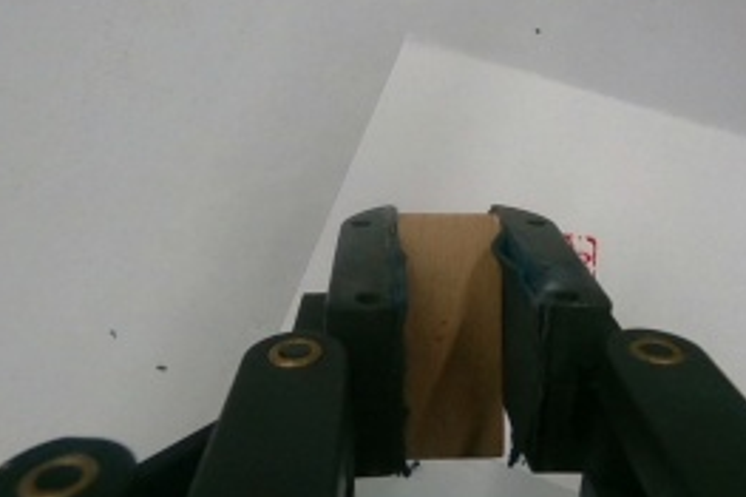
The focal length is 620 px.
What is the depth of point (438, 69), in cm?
18.3
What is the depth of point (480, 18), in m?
0.185
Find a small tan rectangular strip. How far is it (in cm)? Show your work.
Pixel: (455, 282)
Opposite edges: (449, 216), (456, 454)
Apparent size = sqrt((456 - 449)**2 + (454 - 216)**2) = 238 px
Physical size ~ 4.0 cm
Depth = focal length * physical size / apparent size = 620 * 4.0 / 238 = 10.4 cm
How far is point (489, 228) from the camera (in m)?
0.103
